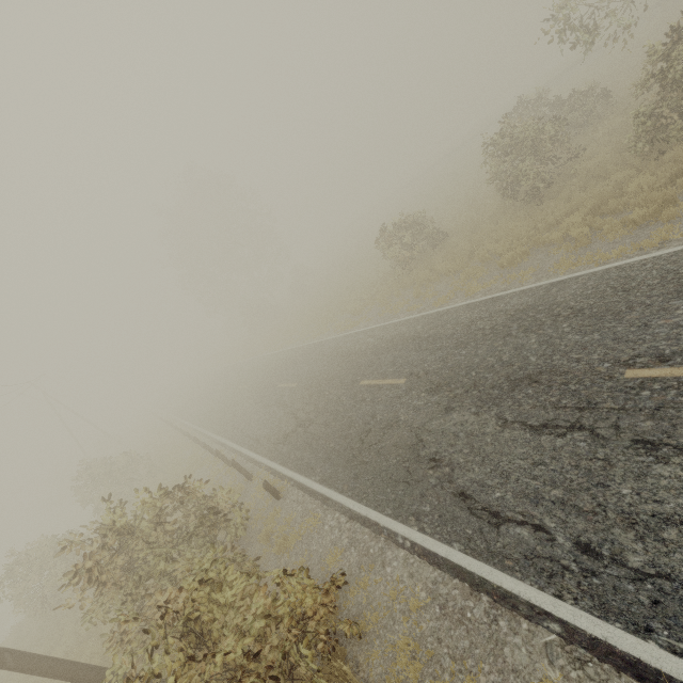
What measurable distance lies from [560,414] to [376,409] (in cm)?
489

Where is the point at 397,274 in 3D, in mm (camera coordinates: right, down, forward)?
(2930, -3488, 17859)

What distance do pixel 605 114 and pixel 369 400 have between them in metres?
17.2

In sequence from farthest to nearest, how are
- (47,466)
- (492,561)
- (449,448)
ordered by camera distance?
(47,466)
(449,448)
(492,561)

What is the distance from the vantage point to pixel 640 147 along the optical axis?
10.1 metres

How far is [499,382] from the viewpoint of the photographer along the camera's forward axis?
7.26 metres

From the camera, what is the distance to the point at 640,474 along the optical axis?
438cm

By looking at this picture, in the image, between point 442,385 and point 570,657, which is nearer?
point 570,657

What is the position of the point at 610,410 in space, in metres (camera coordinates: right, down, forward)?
(4.13, 1.06, 5.23)

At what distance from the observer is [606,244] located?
8.91 metres

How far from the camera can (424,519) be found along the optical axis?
6094 millimetres

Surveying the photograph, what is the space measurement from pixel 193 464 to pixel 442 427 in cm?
1540

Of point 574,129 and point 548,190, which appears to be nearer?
point 548,190

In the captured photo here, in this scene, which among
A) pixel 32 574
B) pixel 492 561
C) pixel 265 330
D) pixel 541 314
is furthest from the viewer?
pixel 265 330

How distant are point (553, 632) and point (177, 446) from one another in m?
23.9

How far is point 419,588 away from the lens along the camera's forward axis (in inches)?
213

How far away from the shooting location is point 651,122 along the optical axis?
9.67 metres

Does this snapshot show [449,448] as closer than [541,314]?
Yes

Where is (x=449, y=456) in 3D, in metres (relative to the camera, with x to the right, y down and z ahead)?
(2.13, 2.25, 6.71)

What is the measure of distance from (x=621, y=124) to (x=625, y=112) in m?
1.86

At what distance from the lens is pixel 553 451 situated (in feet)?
17.6

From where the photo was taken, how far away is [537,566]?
4.44 m
